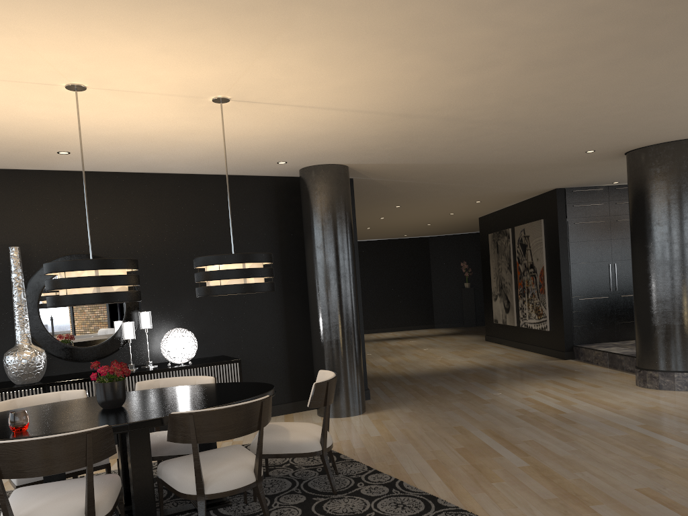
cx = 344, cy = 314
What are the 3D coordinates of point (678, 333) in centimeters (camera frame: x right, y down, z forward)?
(369, 21, 654)

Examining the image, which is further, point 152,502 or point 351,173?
point 351,173

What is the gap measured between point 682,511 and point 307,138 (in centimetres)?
394

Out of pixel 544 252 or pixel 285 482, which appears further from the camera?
pixel 544 252

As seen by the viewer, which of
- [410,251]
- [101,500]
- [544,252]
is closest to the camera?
[101,500]

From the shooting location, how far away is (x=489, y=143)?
232 inches

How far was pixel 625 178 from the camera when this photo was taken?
29.1 ft

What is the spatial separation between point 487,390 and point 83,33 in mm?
5958

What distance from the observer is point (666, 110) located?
16.8 feet

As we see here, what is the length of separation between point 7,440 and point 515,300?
978 cm

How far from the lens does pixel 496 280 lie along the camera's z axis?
12210 millimetres

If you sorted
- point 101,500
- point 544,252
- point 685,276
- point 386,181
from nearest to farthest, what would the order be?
point 101,500
point 685,276
point 386,181
point 544,252

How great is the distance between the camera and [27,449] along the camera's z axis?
279cm

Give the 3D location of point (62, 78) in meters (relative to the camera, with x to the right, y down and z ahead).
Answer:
(-1.64, -1.37, 3.45)

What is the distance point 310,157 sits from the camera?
19.6 feet

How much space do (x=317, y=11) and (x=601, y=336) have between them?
8130 millimetres

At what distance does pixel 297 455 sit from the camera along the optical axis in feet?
13.0

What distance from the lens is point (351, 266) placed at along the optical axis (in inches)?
255

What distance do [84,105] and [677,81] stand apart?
4.20 m

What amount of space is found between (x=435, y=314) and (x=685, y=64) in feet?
45.2

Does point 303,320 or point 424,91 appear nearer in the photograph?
point 424,91

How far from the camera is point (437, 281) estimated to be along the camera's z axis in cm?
1757

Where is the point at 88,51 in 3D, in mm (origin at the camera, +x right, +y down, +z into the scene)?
(-1336, -1377, 3100)
